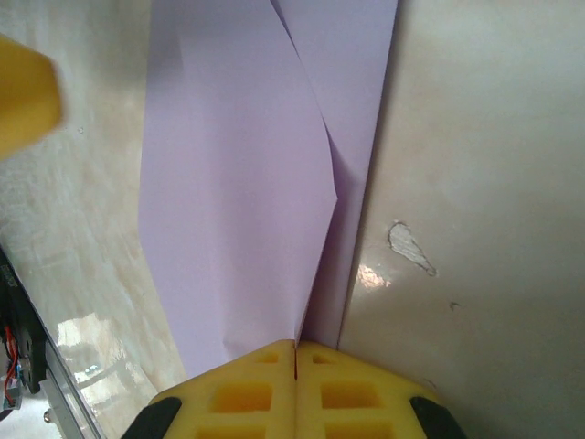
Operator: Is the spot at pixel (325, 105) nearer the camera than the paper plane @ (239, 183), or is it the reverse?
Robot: The spot at pixel (325, 105).
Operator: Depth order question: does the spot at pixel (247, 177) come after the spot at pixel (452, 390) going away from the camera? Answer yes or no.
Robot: Yes.
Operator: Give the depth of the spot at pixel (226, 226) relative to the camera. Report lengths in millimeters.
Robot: Around 105 mm.
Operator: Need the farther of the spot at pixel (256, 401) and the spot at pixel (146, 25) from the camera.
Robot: The spot at pixel (146, 25).
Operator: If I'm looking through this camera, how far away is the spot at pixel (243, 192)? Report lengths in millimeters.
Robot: Around 98 mm.
